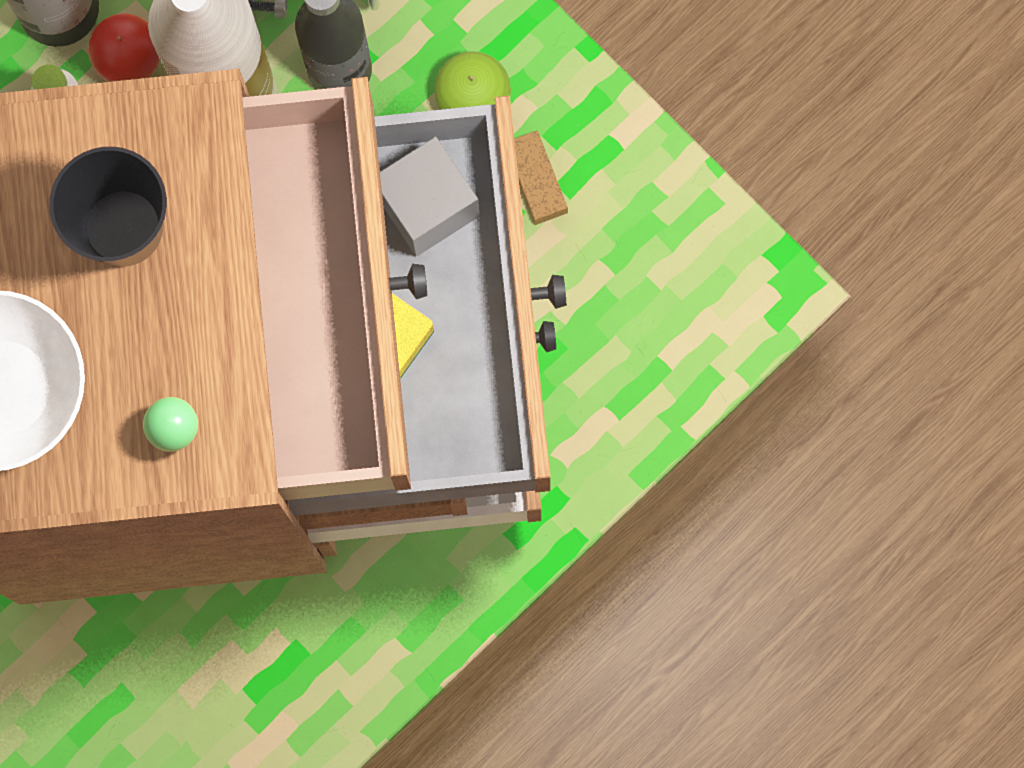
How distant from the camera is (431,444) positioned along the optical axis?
2.329m

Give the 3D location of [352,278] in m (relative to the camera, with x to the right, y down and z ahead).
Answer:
(-0.124, -0.082, 2.257)

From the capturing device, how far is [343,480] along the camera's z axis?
216.5cm

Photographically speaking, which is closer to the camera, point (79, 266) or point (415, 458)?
point (79, 266)

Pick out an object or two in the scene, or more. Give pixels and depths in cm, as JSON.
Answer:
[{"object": "box", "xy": [538, 179], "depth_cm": 264.2}, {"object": "cup", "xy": [109, 206], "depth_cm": 217.1}]

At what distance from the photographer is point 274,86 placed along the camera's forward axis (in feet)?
8.719

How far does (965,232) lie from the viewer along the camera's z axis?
3.403 m

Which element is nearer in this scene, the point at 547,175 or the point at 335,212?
the point at 335,212

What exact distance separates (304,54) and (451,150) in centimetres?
26.4

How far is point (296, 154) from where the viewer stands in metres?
2.274

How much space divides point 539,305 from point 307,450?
467 millimetres

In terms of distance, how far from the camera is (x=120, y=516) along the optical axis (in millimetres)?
2135

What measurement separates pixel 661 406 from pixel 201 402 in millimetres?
602

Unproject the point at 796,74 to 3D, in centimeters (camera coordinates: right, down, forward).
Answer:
(33.6, -36.5, 343.8)

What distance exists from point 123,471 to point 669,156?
2.405ft

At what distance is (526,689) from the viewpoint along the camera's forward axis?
331.8cm

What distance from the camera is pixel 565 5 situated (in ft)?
11.335
